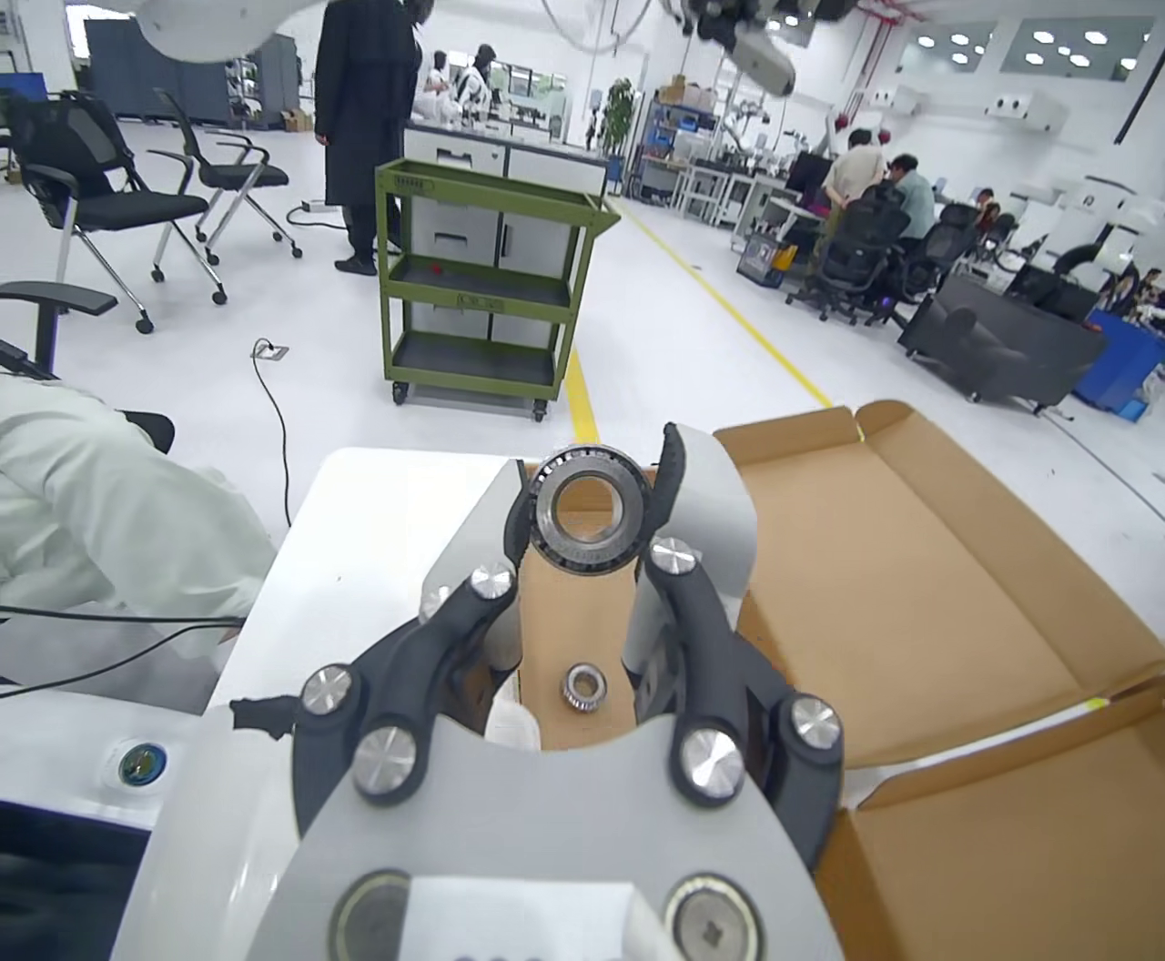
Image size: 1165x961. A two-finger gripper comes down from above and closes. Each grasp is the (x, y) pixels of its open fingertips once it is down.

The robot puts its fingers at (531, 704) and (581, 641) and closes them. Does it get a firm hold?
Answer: No

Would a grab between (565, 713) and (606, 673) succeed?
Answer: Yes

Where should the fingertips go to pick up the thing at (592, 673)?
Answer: [[550, 673], [617, 703]]

